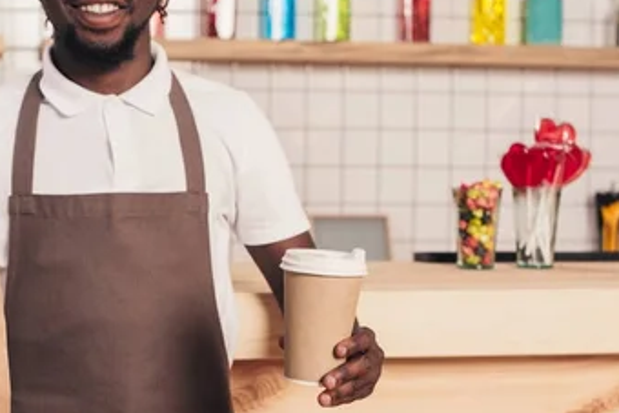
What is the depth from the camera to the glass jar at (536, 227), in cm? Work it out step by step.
Edge pixels: (538, 186), (537, 268)
True span across the line of sight ~ 13.7 cm
Span in the image = sqrt((538 - 537)**2 + (268 - 186)**2) = 82 px
Focal length ~ 1270 px
Depth = focal length * true span / span in the image = 1270 * 13.7 / 82 = 212.2 cm
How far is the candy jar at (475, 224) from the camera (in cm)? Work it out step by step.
Edge pixels: (477, 181), (477, 269)
True span across the line of sight ~ 14.6 cm
Span in the image = 269 - 181 = 88 px
Depth = focal length * true span / span in the image = 1270 * 14.6 / 88 = 210.7 cm
